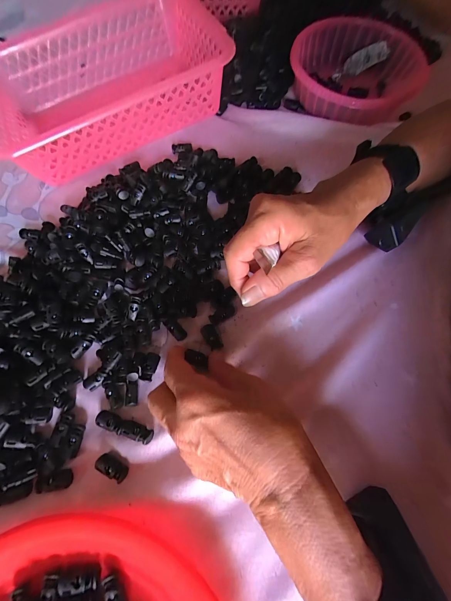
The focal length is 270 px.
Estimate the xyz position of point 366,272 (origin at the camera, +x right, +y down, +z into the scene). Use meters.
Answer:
(0.151, -0.030, 0.287)

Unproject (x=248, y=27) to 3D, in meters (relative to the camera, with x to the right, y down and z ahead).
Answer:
(0.036, -0.421, 0.413)

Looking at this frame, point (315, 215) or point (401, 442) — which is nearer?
point (315, 215)

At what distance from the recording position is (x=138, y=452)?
235 millimetres

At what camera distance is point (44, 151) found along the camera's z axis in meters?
0.301

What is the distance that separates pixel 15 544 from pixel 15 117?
48.7 cm

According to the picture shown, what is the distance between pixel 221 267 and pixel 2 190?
1.038 feet

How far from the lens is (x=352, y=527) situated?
148 millimetres

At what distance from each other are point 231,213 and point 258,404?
0.735 feet

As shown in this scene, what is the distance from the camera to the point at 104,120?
0.301 metres

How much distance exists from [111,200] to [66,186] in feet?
0.307

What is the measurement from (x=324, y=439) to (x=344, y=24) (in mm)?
518

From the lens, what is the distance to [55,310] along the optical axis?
0.267m

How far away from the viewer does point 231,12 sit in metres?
0.422

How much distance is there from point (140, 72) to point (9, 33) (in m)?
0.304

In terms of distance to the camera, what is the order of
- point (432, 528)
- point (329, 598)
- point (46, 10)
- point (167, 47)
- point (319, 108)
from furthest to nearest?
point (46, 10) → point (167, 47) → point (319, 108) → point (432, 528) → point (329, 598)

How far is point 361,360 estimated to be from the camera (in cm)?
25.6

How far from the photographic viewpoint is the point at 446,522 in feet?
0.678

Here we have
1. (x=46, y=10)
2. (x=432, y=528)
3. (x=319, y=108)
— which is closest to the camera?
(x=432, y=528)

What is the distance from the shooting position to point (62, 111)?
40.3 centimetres

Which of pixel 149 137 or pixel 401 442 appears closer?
pixel 401 442

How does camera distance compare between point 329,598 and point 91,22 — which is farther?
point 91,22

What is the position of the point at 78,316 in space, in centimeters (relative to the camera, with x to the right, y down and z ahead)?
(-15.1, 1.6, 27.6)
